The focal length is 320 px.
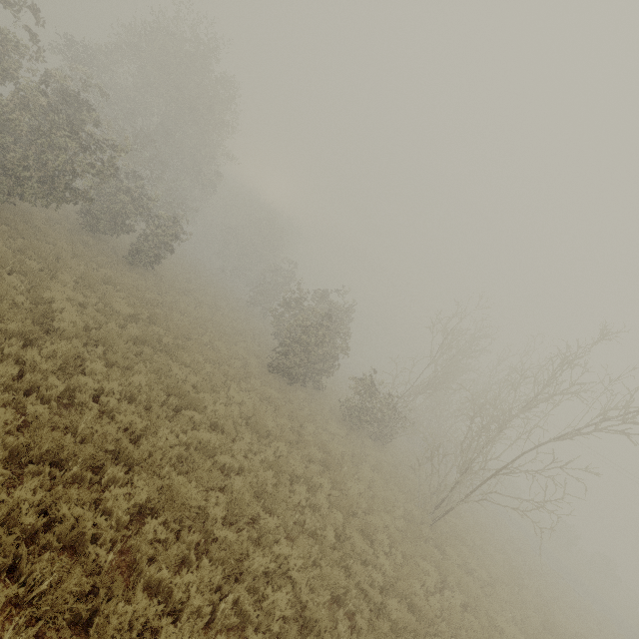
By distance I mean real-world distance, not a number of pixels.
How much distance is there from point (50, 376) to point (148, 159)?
997 inches

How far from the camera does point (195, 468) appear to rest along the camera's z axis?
7.09m

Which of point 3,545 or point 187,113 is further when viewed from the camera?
point 187,113

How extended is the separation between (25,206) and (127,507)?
17737 millimetres

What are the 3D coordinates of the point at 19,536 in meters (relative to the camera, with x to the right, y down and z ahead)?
(-3.99, 2.89, 4.25)

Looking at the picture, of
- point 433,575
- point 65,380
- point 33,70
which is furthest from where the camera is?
point 33,70

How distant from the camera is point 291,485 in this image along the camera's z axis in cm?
1005

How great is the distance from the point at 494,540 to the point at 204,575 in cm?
2074

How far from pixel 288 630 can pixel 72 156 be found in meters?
17.1

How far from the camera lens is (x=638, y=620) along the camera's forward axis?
26.1 metres

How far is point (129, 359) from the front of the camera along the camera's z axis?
9.44 metres

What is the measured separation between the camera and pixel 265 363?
19922 mm

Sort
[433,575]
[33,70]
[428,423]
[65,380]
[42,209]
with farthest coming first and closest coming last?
[428,423] → [42,209] → [33,70] → [433,575] → [65,380]

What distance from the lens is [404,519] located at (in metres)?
13.4

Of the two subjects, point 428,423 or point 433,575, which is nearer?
point 433,575

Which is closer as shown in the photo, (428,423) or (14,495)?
(14,495)

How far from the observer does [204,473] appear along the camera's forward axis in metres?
7.04

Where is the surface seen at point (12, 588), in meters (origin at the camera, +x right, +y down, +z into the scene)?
(-3.39, 2.97, 3.52)

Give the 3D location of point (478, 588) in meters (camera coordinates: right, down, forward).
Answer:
(5.76, 9.72, 11.55)

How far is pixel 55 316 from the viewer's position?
28.7 ft

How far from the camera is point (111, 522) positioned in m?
5.06
